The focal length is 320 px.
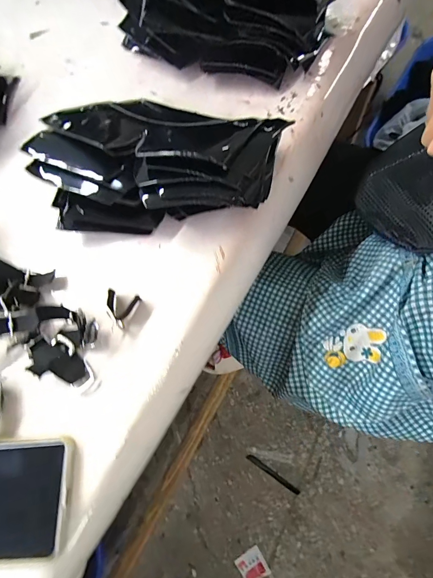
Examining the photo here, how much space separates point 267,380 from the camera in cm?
41.8

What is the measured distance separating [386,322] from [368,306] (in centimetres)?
2.4

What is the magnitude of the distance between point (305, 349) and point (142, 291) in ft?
0.63

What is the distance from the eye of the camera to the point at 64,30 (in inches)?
15.41

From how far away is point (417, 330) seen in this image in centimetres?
29.0

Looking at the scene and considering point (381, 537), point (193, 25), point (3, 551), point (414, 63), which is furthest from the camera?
point (414, 63)

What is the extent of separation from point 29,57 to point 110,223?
25.6 centimetres

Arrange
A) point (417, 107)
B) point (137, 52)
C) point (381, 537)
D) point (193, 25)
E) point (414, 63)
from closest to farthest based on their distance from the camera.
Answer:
point (193, 25), point (137, 52), point (381, 537), point (417, 107), point (414, 63)

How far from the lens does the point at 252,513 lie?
31.02 inches

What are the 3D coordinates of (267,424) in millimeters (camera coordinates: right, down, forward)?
(139, 366, 851)

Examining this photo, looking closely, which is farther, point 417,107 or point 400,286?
point 417,107

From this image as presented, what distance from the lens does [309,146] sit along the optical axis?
32.3cm

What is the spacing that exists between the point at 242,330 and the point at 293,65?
29.2 cm

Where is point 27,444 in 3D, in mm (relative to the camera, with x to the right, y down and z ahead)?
(-137, 114, 240)

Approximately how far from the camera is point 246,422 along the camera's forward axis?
85.6 centimetres

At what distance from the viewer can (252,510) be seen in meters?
0.79

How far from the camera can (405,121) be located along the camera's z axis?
82.3 centimetres

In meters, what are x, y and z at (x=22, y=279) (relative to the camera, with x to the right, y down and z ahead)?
(-0.162, -0.008, 0.278)

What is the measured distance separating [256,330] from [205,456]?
0.60 metres

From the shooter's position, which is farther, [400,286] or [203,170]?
[400,286]

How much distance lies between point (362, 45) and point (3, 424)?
0.52 metres

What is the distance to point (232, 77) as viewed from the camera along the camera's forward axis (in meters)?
0.32

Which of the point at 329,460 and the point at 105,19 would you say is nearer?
the point at 105,19
